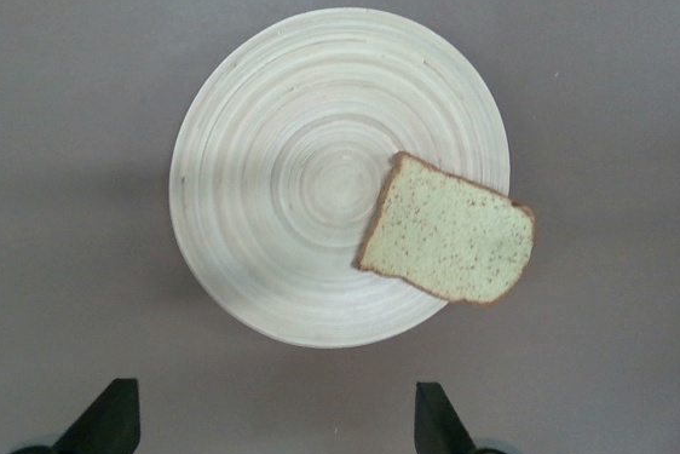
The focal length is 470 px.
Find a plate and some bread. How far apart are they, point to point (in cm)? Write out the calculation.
Plate: pixel (295, 128), depth: about 41.0 cm
Bread: pixel (448, 235), depth: about 41.7 cm
Difference in the image plane: about 16.5 cm
Depth difference = 41.7 - 41.0 = 0.7 cm
Total distance = sqrt(difference in the image plane^2 + depth difference^2) = sqrt(16.5^2 + 0.7^2) = 16.5 cm
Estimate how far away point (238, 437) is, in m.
0.497
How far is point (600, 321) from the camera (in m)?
0.520
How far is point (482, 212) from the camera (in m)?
0.409
